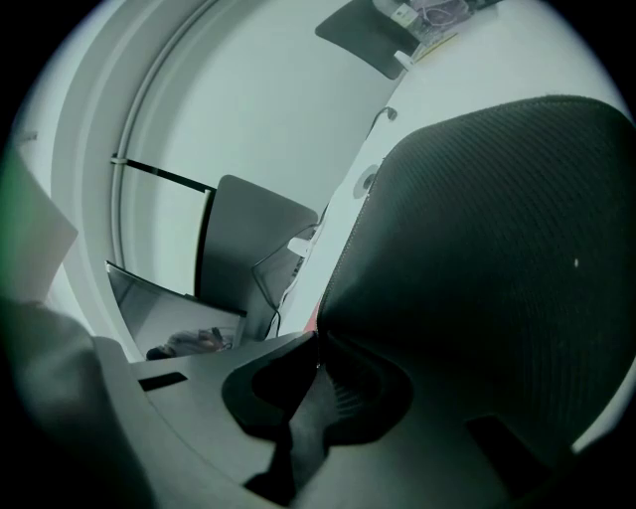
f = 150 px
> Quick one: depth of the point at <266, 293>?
16.3 inches
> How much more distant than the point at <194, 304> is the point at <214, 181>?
9.9 inches
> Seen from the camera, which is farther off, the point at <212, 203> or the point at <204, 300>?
the point at <212, 203>
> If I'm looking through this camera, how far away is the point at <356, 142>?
20.1 inches
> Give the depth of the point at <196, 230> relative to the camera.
22.5 inches
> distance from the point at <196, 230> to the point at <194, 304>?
19.4 inches
